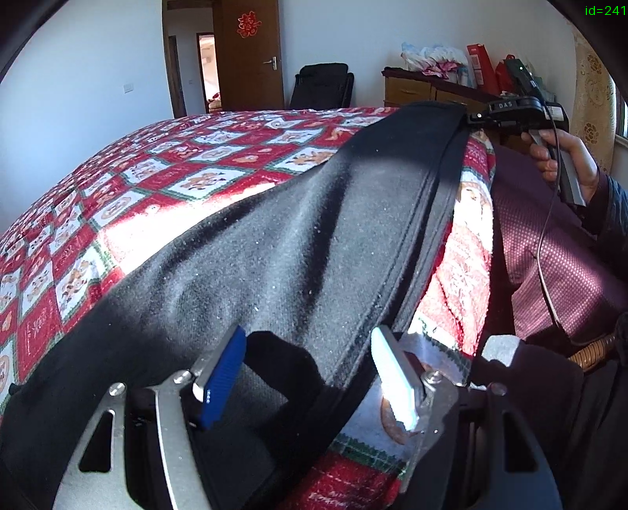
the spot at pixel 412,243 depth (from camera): 15.5 cm
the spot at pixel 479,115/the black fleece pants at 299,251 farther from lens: the spot at pixel 479,115
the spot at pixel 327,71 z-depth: 165.1 cm
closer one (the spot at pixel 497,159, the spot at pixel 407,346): the spot at pixel 407,346
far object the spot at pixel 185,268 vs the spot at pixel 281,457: the spot at pixel 185,268
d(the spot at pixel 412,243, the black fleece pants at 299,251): 7.9 cm
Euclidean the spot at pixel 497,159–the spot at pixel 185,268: 39.3 cm
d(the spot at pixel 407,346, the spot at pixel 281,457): 9.3 cm
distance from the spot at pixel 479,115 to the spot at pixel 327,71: 211.5 cm
